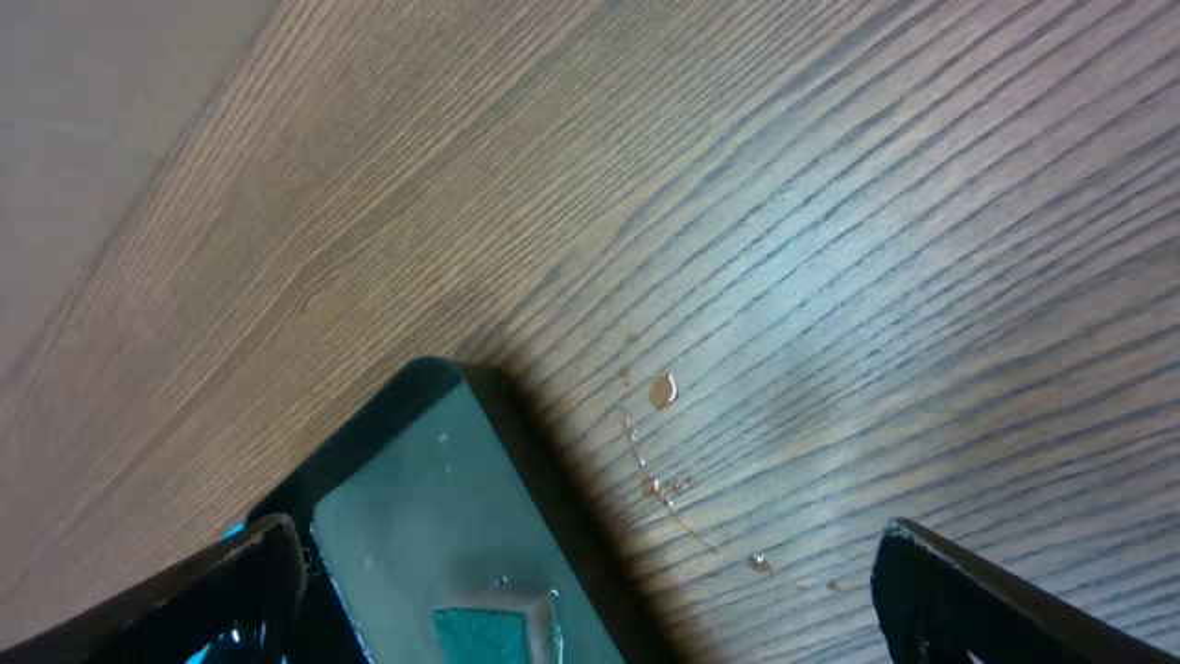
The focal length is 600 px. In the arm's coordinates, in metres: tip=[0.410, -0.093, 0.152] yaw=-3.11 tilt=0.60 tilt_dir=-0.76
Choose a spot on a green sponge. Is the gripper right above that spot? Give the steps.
Green sponge: pixel (498, 628)
Going straight down, the gripper lands at: (762, 411)
Offset right in the picture ≈ -0.107 m
Offset up in the picture ≈ -0.099 m
Picture right, in the arm's axes = (cos(yaw), sin(yaw)) = (cos(-3.11), sin(-3.11)) = (-1.000, -0.032)
Picture up, in the arm's axes = (-sin(yaw), cos(yaw)) = (0.032, -1.000)
Move = offset right · picture right + offset up · picture up = -0.107 · (-1.000, -0.032) + (-0.099) · (0.032, -1.000) = (0.104, 0.102) m
Goal = tip + move = (0.410, -0.093) + (0.104, 0.102) = (0.514, 0.009) m
Length of the move = √(0.104² + 0.102²) = 0.146 m
Lined up (within 0.02 m)? 0.146 ≥ 0.02, so no
